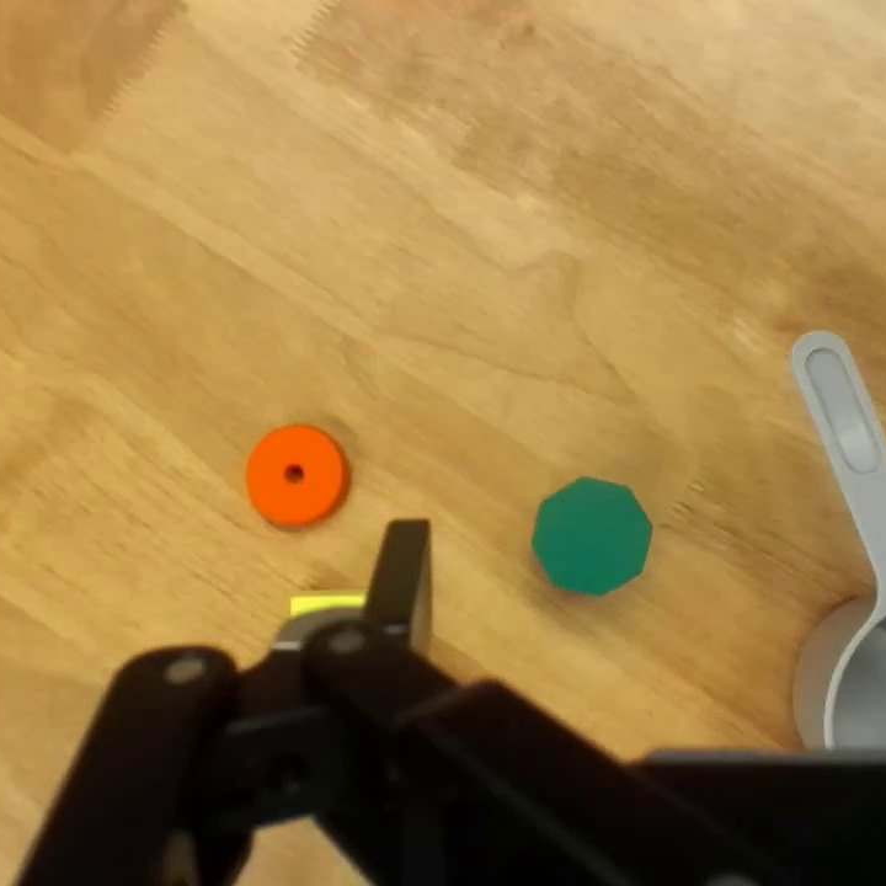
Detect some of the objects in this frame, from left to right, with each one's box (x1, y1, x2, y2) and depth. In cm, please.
1. orange round disc: [246, 425, 348, 528], 33.5 cm
2. green octagonal block: [533, 477, 652, 597], 29.4 cm

